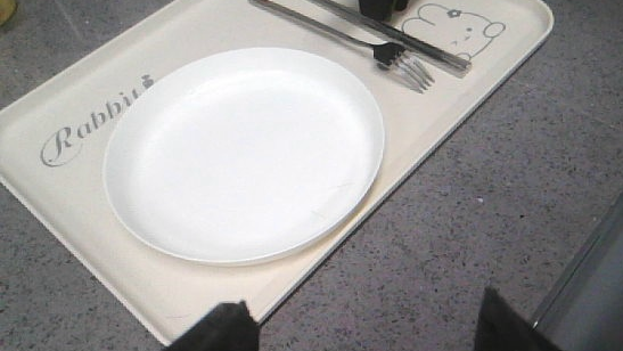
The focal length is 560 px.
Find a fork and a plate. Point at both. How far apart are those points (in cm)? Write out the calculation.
Fork: pixel (393, 58), depth: about 41.8 cm
Plate: pixel (246, 154), depth: about 38.6 cm
Gap across the image: about 12.7 cm
Depth gap = 41.8 - 38.6 = 3.2 cm
Total distance = sqrt(gap across the image^2 + depth gap^2) = sqrt(12.7^2 + 3.2^2) = 13.1 cm
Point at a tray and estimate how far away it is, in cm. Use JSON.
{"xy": [57, 129], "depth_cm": 41.2}
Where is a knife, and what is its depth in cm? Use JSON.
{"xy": [457, 64], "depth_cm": 42.1}
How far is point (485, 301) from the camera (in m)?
0.120
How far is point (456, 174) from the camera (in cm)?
36.9
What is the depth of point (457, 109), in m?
0.399
